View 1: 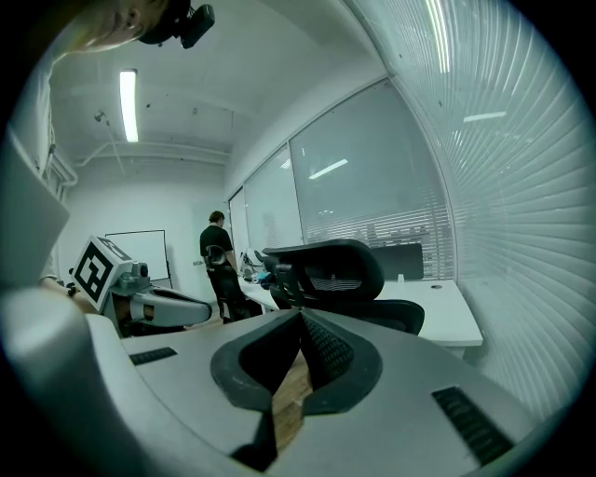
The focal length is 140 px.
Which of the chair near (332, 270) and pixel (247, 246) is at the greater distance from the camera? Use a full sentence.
Of the chair near (332, 270) and pixel (247, 246), the camera is farther from pixel (247, 246).
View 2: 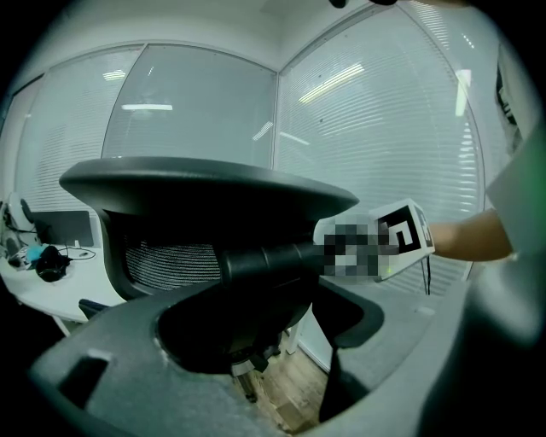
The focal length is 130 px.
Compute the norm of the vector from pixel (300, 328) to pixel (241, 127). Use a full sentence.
Measured point to point, pixel (300, 328) and pixel (241, 127) are 1.53 m apart.
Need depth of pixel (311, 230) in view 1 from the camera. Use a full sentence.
Looking through the camera, pixel (311, 230) in view 1 is about 1.39 m away.
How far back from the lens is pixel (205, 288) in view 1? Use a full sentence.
The depth at pixel (205, 288) in view 1 is 2.63 m.
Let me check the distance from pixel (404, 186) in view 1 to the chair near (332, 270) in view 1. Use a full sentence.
The real-world distance between pixel (404, 186) in view 1 and the chair near (332, 270) in view 1 is approximately 0.90 m.
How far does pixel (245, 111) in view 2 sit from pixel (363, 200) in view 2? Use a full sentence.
In the real scene, pixel (363, 200) in view 2 and pixel (245, 111) in view 2 are separated by 1.03 m, point to point.
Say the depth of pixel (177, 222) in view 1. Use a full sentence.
The range from the camera to pixel (177, 222) in view 1 is 2.46 m.
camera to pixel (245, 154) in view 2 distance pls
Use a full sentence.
The depth of pixel (245, 154) in view 2 is 0.90 m.
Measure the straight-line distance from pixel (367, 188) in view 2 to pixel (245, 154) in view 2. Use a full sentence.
The direct distance between pixel (367, 188) in view 2 and pixel (245, 154) in view 2 works out to 0.82 m.
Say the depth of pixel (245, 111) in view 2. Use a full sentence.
The distance from the camera to pixel (245, 111) in view 2 comes out to 0.83 m.
